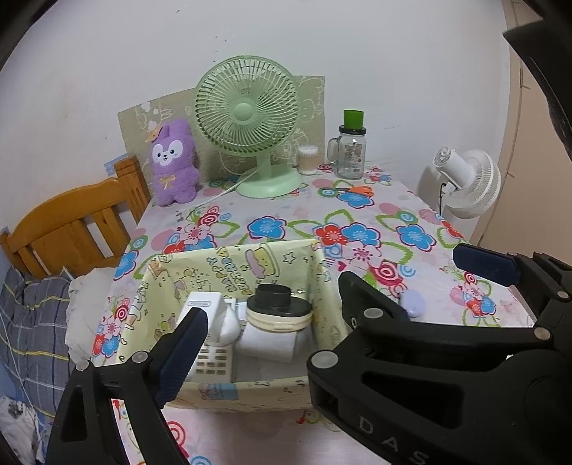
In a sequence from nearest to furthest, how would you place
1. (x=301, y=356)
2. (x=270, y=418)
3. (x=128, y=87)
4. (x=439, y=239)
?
(x=270, y=418), (x=301, y=356), (x=439, y=239), (x=128, y=87)

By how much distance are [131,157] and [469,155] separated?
115.1cm

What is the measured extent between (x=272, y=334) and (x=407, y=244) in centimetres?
29.3

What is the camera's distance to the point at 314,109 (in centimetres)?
59.8

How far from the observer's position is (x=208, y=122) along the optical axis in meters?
0.398

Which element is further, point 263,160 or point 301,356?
point 263,160

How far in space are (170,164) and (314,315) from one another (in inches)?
19.28

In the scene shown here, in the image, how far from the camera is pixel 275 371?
0.696 feet

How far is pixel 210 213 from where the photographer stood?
1.615ft

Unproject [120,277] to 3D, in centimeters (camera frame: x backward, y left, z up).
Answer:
(-34.5, 31.7, -7.9)

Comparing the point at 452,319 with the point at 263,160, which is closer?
the point at 452,319

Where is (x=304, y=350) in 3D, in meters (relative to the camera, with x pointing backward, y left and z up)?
(-0.229, -0.021, -0.131)

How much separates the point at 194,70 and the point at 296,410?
715 millimetres

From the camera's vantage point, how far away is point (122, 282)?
334mm

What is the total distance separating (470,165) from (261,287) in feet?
2.824

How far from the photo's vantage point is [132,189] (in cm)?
54.8

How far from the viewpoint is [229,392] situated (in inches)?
4.74

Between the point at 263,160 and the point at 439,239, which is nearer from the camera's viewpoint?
the point at 439,239

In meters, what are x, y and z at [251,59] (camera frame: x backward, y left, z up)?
(-0.323, 0.062, 0.316)

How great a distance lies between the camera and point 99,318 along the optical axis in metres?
0.332

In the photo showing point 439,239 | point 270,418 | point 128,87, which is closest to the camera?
point 270,418

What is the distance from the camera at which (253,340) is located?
0.701 ft

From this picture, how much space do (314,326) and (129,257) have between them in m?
0.392
